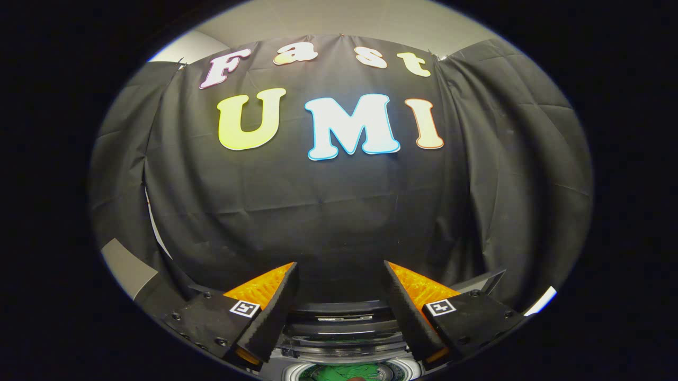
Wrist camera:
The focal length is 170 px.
| the black cloth wall at pixel (x=339, y=212) camera range | 25.4 inches |
| distance from camera to the spot at (x=391, y=182) | 26.1 inches |
| camera range to the spot at (x=449, y=117) | 26.7 inches |
| spatial distance the spot at (x=370, y=205) to the black cloth wall at pixel (x=339, y=212) | 4.9 inches |
| distance camera to the spot at (x=293, y=228) | 24.8 inches |
| the spot at (x=449, y=117)–the spot at (x=215, y=265) distance | 56.8 inches |
| the spot at (x=370, y=205) z distance from camera | 26.0 inches |
